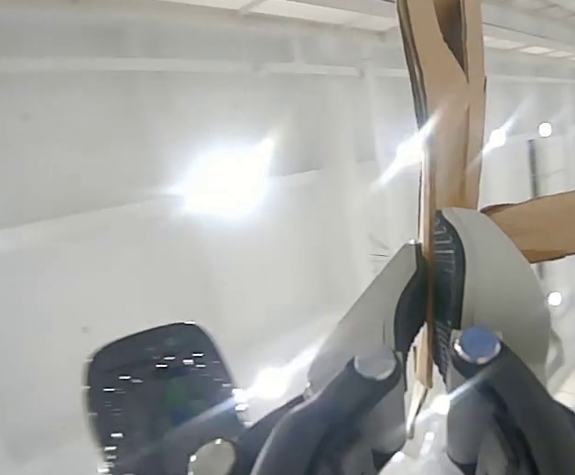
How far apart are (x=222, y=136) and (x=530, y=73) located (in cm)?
461.4

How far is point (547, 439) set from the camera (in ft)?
0.198

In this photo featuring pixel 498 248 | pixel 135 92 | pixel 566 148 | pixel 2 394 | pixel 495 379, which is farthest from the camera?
pixel 566 148

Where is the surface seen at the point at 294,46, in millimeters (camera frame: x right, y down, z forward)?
(102, -1979, 4641)

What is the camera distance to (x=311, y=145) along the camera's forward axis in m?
4.739

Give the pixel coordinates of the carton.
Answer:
(445, 79)

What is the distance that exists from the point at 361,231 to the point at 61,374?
2.975 m

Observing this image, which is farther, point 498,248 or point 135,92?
point 135,92

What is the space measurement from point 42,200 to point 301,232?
2.168 metres

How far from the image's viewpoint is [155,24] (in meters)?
4.116

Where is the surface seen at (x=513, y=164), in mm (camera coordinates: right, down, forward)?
(3218, -1078, 5738)

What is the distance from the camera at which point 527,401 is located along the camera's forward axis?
67 mm

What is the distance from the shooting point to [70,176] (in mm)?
3973

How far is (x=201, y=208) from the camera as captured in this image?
432.0cm

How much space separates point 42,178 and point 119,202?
1.810 ft

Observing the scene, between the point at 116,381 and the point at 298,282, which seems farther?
the point at 298,282

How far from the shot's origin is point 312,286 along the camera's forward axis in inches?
185.31

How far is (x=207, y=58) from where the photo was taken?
432.0cm
